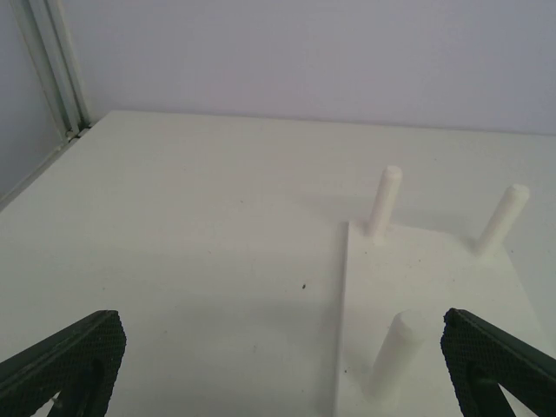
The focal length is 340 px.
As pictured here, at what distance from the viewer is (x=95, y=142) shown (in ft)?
1.27

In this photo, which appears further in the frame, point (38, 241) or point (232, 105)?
point (232, 105)

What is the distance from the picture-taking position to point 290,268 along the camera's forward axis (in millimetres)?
250

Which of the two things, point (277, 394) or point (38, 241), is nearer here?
point (277, 394)

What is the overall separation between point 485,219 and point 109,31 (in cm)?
47.1

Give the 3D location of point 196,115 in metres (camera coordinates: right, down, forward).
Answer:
(-0.109, -0.132, 0.462)

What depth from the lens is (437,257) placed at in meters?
0.25

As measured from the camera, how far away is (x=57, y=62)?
422 mm

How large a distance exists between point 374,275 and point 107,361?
0.608ft

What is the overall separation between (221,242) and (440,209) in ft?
0.67

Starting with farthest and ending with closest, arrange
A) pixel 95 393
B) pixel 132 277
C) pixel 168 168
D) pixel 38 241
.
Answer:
pixel 168 168, pixel 38 241, pixel 132 277, pixel 95 393

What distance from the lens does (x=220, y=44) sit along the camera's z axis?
1.381 feet

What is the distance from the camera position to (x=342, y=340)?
20.0 centimetres

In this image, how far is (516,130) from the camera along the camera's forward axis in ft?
1.55

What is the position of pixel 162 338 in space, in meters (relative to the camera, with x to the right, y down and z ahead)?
(-0.068, 0.075, 0.201)

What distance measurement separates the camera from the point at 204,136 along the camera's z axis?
41.1cm

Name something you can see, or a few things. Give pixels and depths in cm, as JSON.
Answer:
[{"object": "plate", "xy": [434, 278], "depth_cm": 23.5}]

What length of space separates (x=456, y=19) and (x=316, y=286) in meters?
0.37
